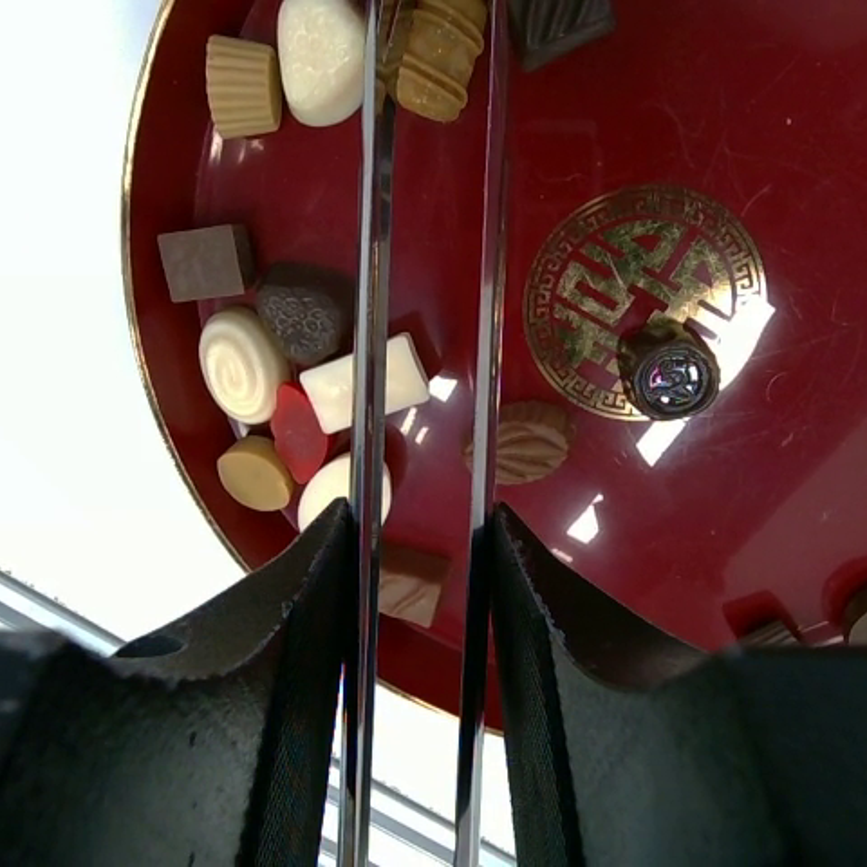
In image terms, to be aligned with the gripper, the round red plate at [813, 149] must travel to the left.
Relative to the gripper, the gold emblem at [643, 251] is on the right.
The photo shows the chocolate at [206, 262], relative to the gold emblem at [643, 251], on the left.
